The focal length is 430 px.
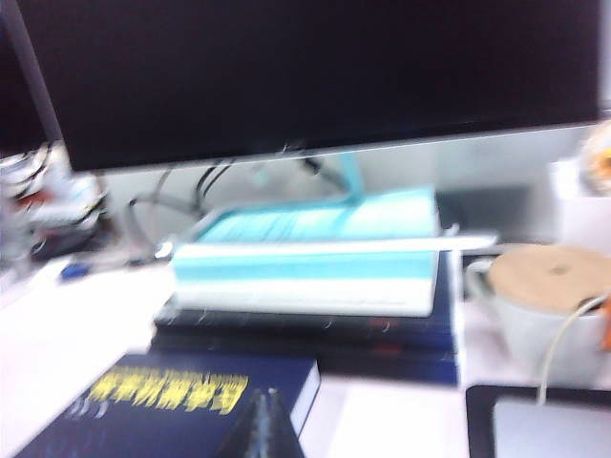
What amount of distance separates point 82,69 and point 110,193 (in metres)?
0.304

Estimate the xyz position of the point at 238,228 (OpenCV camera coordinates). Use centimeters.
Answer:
(-8.2, 0.1, 49.1)

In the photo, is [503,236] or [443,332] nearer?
[443,332]

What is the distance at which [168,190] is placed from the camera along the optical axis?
0.664 metres

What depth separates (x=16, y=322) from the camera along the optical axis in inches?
22.20

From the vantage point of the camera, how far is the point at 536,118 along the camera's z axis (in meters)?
0.379

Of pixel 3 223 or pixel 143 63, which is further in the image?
pixel 3 223

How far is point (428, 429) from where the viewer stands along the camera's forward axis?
315 millimetres

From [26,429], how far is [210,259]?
213mm

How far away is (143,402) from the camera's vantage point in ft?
1.172

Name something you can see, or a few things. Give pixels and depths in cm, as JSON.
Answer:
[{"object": "book", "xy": [181, 405], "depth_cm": 34.7}, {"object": "mug", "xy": [544, 305], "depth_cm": 31.0}]

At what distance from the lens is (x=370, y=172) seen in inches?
22.89

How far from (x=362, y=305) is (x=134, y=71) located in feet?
1.036

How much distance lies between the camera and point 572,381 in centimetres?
32.4

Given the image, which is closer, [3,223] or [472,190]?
[472,190]

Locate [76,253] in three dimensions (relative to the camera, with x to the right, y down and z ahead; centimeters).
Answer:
(-39.8, 4.4, 74.2)

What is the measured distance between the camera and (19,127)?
2.657 ft

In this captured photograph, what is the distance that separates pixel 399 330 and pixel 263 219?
8.42 inches
